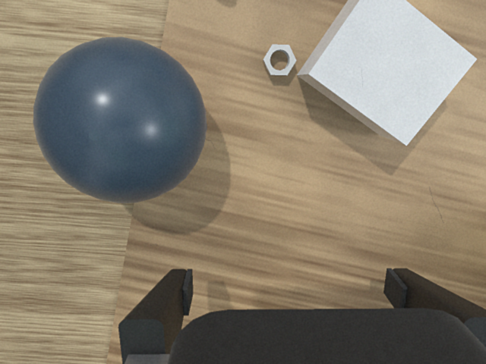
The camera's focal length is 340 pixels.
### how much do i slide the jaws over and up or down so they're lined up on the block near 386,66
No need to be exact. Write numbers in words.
Right by thirty-seven millimetres; up by eighty-six millimetres.

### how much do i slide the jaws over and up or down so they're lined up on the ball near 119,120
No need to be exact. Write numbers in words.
Left by fifty-eight millimetres; up by sixty-nine millimetres.

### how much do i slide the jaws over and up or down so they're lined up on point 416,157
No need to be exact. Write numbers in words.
Right by sixty-nine millimetres; up by forty-four millimetres.

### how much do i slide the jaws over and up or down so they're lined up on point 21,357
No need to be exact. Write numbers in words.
Left by one hundred fifty-three millimetres; down by eighty-one millimetres.

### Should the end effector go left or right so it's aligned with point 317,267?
Right.

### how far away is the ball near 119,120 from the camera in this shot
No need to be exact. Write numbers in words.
One hundred six millimetres.

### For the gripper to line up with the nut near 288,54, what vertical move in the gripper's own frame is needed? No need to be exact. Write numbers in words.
Up by ninety-two millimetres.

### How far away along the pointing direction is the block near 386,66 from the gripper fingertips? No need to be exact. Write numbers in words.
Fourteen millimetres.

